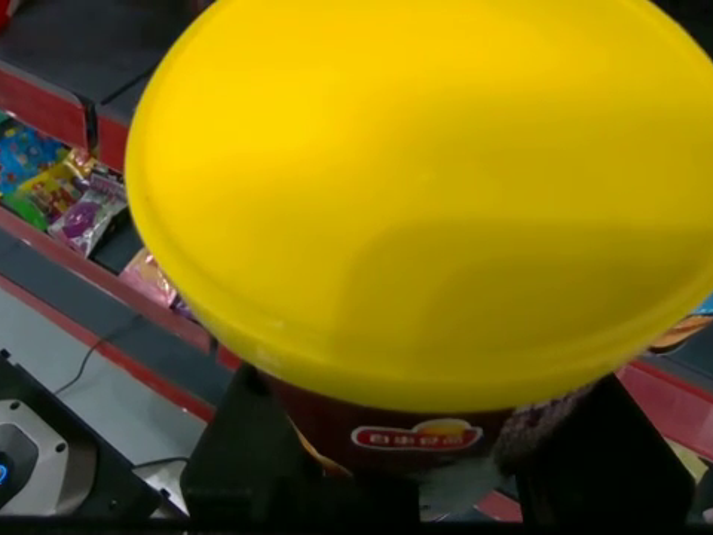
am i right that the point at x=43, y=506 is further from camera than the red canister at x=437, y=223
yes
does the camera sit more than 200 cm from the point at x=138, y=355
no
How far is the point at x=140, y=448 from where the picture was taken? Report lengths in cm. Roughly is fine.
It's about 116 cm away.
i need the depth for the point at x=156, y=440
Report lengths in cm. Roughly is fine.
Roughly 116 cm.
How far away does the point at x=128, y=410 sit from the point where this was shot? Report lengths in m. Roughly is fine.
That's 1.20 m.
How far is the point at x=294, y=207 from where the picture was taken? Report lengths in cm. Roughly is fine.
I'd say 6 cm.
